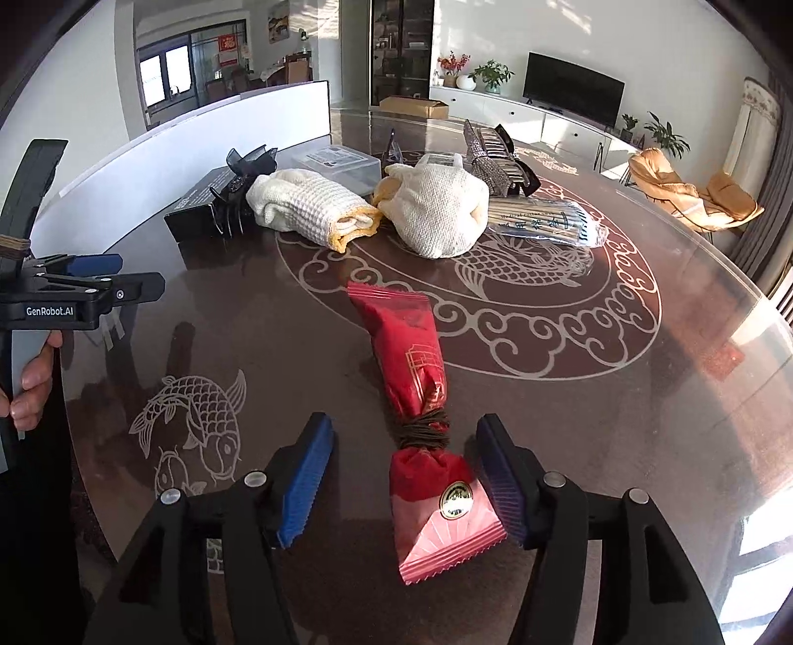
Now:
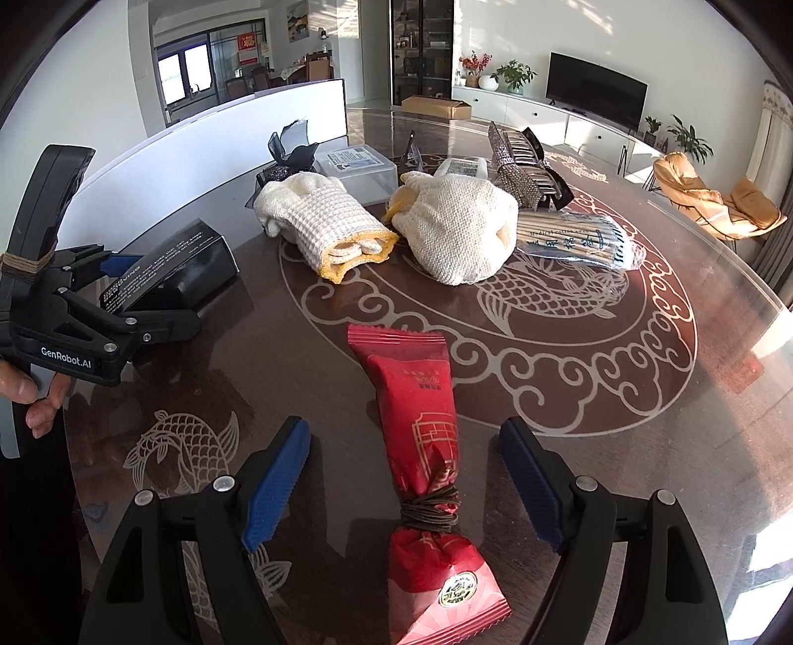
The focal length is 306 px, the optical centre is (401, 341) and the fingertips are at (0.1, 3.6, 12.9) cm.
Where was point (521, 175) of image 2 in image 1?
[492, 166]
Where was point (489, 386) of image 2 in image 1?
[468, 338]
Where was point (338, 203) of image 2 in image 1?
[333, 186]
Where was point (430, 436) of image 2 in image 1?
[421, 362]
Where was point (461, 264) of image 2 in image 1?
[440, 239]
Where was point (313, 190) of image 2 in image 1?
[305, 180]
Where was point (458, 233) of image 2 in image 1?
[437, 212]
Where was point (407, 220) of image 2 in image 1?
[392, 204]
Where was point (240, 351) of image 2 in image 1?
[243, 321]
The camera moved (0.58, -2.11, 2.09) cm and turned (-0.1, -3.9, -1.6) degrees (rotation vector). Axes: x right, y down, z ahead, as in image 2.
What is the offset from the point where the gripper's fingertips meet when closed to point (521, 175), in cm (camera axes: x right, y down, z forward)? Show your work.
Match in image 1: (492, 166)
Lens distortion: too large to triangulate
Depth by eye ≈ 19.1 cm
Right of the camera ≈ 8.9 cm
Down from the camera ≈ -12.3 cm
From the fingertips = (right, down, depth) - fingertips = (8.9, -12.3, 19.1) - (0.1, 3.6, 12.9) = (8.8, -15.9, 6.2) cm
Is that point where the fingertips would close? no
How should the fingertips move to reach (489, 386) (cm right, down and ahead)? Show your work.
Match in image 1: (468, 338)
Lens distortion: small
Without the rotation = (468, 338) rotated by (0.1, 3.9, 1.6) degrees = (490, 340)
Parallax in y = 340 - 386 = -46 px
Pixels from centre = 340 - 341 = -1 px
Depth = (focal length · move down - pixels from centre · move ahead) / parallax = (306 · (-2.11) - (-1) · 2.09) / (-46) = (-645.66 - (-2.09)) / (-46) = -643.57 / (-46) = 14.0 cm
Right of the camera ≈ 4.2 cm
Down from the camera ≈ 2.1 cm
From the fingertips = (right, down, depth) - fingertips = (4.2, 2.1, 14.0) - (0.1, 3.6, 12.9) = (4.1, -1.5, 1.1) cm
Is that point where the fingertips would close? maybe
